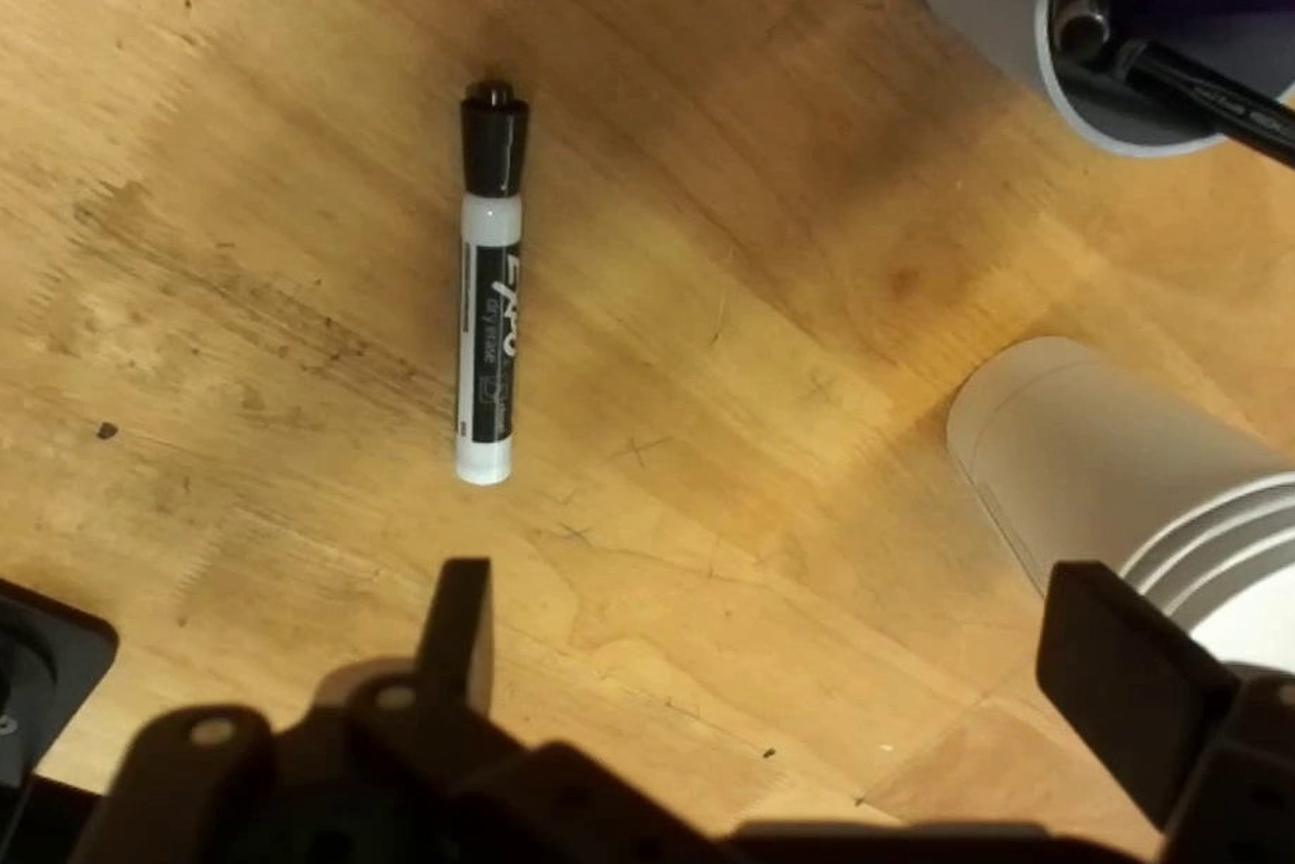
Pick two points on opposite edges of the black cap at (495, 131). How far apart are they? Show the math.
True size ≈ 2.9 cm
Edges: (495, 80), (495, 197)
Size in pixels = 197 - 80 = 117 px
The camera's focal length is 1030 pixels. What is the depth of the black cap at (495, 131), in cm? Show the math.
Distance from the camera = focal length · true size / size in pixels = 1030 · 2.9 / 117 = 25.5 cm
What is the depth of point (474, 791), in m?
0.092
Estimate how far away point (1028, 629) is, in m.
0.436
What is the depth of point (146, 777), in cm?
9.9
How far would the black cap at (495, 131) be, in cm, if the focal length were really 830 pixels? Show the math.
Distance from the camera = focal length · true size / size in pixels = 830 · 2.9 / 117 = 20.6 cm
